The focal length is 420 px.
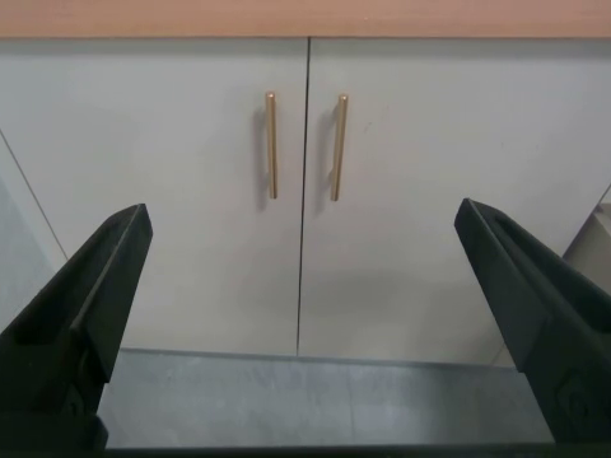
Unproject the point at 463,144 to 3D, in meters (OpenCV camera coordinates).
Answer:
(0.191, -0.103, 0.520)

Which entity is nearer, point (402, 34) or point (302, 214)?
point (402, 34)

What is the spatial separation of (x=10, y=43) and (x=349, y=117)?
0.387 m

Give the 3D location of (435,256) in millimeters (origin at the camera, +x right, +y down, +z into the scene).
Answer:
(199, 43, 654)

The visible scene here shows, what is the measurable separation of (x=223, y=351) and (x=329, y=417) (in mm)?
264

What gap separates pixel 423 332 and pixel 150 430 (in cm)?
59.0

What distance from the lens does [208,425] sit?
843mm

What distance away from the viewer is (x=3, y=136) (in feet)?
1.656

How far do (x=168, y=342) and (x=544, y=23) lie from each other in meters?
0.779

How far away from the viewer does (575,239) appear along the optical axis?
2.093 ft

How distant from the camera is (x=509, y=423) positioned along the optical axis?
2.903 feet

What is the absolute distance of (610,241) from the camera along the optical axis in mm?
570

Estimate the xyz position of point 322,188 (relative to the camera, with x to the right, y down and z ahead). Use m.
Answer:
(0.021, -0.053, 0.563)

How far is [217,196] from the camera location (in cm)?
56.9

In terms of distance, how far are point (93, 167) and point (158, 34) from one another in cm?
21.4

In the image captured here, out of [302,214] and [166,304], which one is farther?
[166,304]

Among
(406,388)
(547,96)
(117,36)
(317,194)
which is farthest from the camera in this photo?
(406,388)

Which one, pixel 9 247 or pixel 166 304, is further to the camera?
pixel 166 304

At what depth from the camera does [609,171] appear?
1.812ft

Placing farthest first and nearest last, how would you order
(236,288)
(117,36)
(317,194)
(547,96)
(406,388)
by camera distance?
(406,388) → (236,288) → (317,194) → (547,96) → (117,36)

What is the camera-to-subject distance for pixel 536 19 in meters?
0.428

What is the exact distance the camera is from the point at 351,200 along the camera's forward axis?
0.577m

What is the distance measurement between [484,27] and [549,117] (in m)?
0.146
